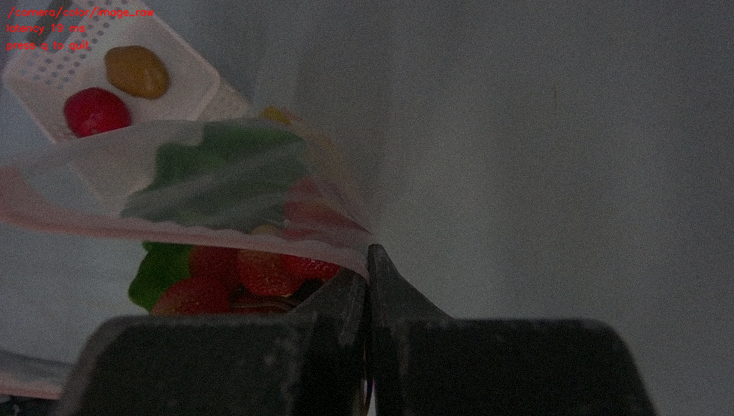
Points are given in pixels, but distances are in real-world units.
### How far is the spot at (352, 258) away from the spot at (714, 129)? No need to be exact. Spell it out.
four hundred thirty-two millimetres

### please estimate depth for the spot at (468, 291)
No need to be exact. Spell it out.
four hundred five millimetres

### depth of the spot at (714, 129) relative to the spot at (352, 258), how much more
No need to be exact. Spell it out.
two hundred thirty-nine millimetres

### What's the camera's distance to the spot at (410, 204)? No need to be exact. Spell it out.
four hundred thirty-two millimetres

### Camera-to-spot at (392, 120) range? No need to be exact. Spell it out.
four hundred forty-nine millimetres

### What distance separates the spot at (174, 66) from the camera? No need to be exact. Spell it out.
five hundred thirty-five millimetres

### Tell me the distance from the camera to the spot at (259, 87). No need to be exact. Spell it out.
five hundred millimetres

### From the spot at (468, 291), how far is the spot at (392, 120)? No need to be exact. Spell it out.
two hundred sixteen millimetres

